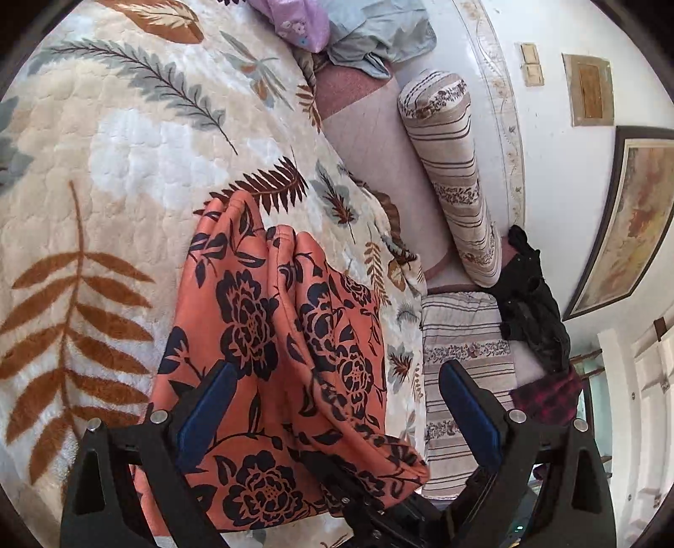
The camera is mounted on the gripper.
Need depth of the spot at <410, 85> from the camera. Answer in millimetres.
438

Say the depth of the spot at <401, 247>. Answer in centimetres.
68.7

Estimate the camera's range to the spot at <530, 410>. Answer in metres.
0.599

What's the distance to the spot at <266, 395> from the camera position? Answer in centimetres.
16.3

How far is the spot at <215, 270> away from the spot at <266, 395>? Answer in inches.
3.5

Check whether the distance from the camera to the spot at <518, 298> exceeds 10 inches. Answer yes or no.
Yes

